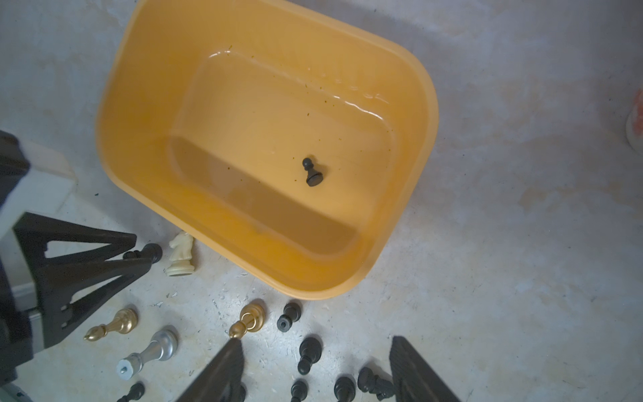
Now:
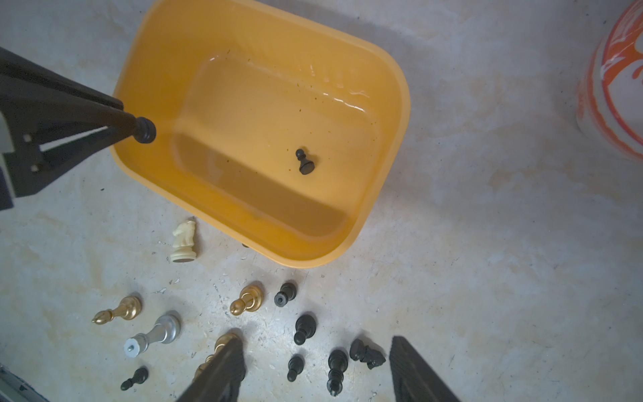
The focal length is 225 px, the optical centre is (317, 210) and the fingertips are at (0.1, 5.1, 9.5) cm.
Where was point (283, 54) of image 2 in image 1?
[290, 52]
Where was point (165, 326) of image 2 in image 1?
[161, 343]
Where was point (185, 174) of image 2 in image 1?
[182, 181]
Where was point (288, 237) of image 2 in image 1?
[293, 256]
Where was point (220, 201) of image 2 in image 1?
[219, 213]
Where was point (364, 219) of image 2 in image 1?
[383, 243]
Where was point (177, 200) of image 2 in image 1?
[170, 216]
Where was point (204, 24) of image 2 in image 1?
[203, 17]
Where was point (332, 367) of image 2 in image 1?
[338, 396]
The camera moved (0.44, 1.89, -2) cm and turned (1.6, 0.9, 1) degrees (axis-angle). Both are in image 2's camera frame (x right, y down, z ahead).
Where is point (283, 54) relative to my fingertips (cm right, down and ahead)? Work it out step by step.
Same point in image 1: (290, 52)
Lens distortion: small
Corrected for the turn = (290, 52) rotated by (-1.6, -0.9, -1) degrees = (284, 61)
Parallax in y = 61 - 54 = 7 px, too small to triangulate
Estimated depth ≈ 22.1 cm
Right of the camera ≈ -3.4 cm
Down from the camera ≈ -14.3 cm
From the fingertips = (right, down, depth) - fingertips = (-3.4, -14.3, 22.1) - (0.1, 5.1, 9.5) = (-3.5, -19.4, 12.6) cm
If I closed now, would that point be between the fingertips? no
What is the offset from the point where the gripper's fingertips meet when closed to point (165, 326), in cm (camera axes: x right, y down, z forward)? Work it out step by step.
Same point in image 1: (161, 343)
Lens distortion: small
Corrected for the turn = (161, 343) rotated by (-1.6, -0.9, -1) degrees = (155, 356)
Parallax in y = 356 - 326 = 30 px
Pixels from centre = 356 - 210 = 146 px
Depth = (focal length * move down - pixels from centre * move ahead) / parallax = (225 * 1.89 - 146 * (-2)) / 30 = (425.25 - (-292)) / 30 = 717.25 / 30 = 23.9 cm
Right of the camera ≈ -16.2 cm
Down from the camera ≈ 11.5 cm
From the fingertips = (right, down, depth) - fingertips = (-16.2, 11.5, 23.9) - (0.1, 5.1, 9.5) = (-16.3, 6.4, 14.4) cm
If I closed now, would that point be between the fingertips? no
